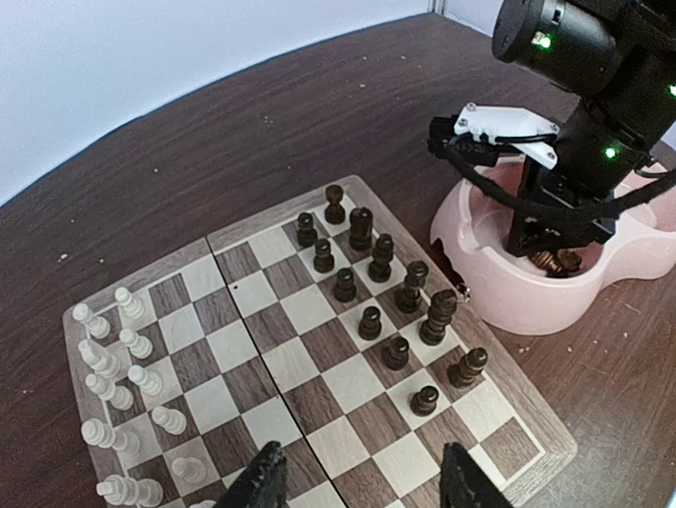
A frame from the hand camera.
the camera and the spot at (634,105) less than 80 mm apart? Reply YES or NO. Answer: NO
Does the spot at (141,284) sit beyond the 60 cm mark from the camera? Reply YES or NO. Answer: NO
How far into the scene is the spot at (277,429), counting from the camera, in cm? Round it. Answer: 22 cm
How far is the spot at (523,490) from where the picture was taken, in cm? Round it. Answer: 19 cm
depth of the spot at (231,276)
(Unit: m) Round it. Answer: 0.28 m
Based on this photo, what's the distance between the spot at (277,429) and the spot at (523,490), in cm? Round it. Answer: 16 cm
